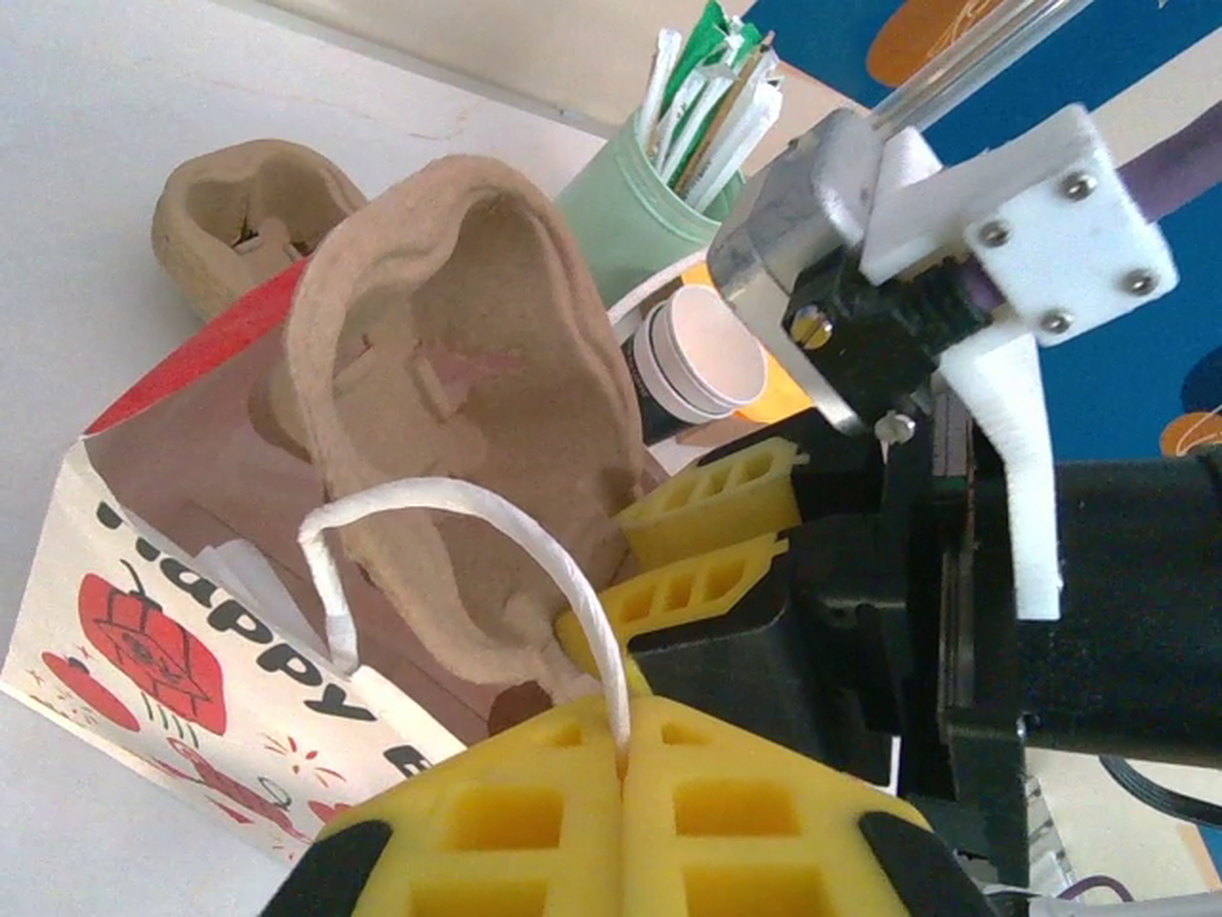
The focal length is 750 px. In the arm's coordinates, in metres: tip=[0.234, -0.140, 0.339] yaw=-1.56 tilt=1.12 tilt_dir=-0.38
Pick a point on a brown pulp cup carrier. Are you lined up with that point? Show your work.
Brown pulp cup carrier: at (459, 363)
Where the gripper would land if lowered straight down: (153, 854)
Error right in the picture ≈ 0.005 m
Error up in the picture ≈ 0.108 m
Picture right, in the arm's axes = (cos(yaw), sin(yaw)) = (cos(-1.56), sin(-1.56)) = (0.011, -1.000)
Picture up, in the arm's axes = (-sin(yaw), cos(yaw)) = (1.000, 0.011)
Move = error right × picture right + error up × picture up = 0.005 × (0.011, -1.000) + 0.108 × (1.000, 0.011) = (0.108, -0.004) m
Goal = tip + move = (0.234, -0.140) + (0.108, -0.004) = (0.342, -0.144) m
Length of the move = √(0.108² + (-0.004)²) = 0.108 m
Lined up (within 0.02 m)? 0.108 ≥ 0.02, so no
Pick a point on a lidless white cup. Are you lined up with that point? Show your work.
Lidless white cup: at (697, 354)
Where the gripper would land if lowered straight down: (153, 854)
Error right in the picture ≈ 0.209 m
Error up in the picture ≈ 0.278 m
Picture right, in the arm's axes = (cos(yaw), sin(yaw)) = (cos(-1.56), sin(-1.56)) = (0.011, -1.000)
Picture up, in the arm's axes = (-sin(yaw), cos(yaw)) = (1.000, 0.011)
Move = error right × picture right + error up × picture up = 0.209 × (0.011, -1.000) + 0.278 × (1.000, 0.011) = (0.280, -0.206) m
Goal = tip + move = (0.234, -0.140) + (0.280, -0.206) = (0.514, -0.346) m
Length of the move = √(0.280² + (-0.206)²) = 0.348 m
Lined up (within 0.02 m)? 0.348 ≥ 0.02, so no
